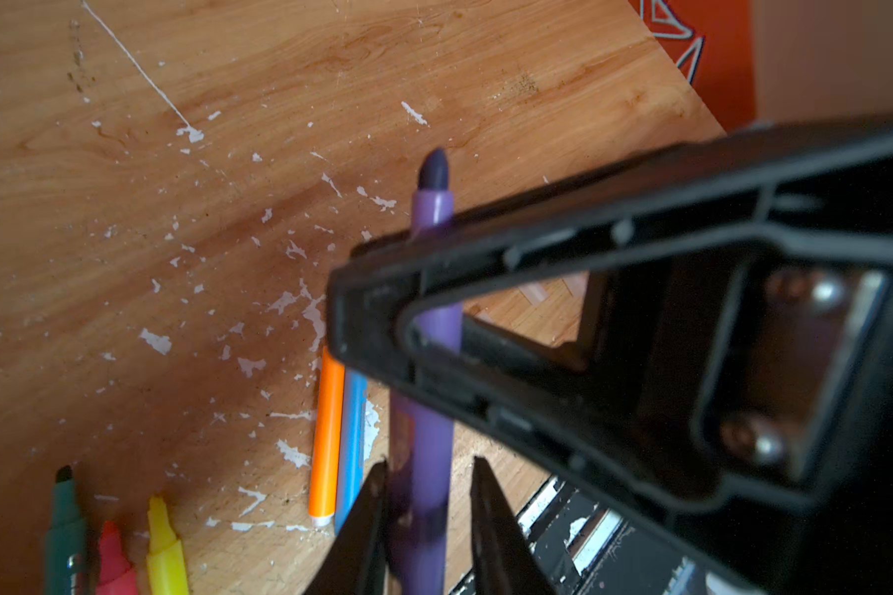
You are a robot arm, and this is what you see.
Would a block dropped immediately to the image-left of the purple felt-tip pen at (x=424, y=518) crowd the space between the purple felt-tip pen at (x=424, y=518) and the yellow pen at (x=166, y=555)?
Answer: Yes
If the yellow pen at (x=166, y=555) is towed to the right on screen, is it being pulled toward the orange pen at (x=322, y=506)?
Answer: Yes
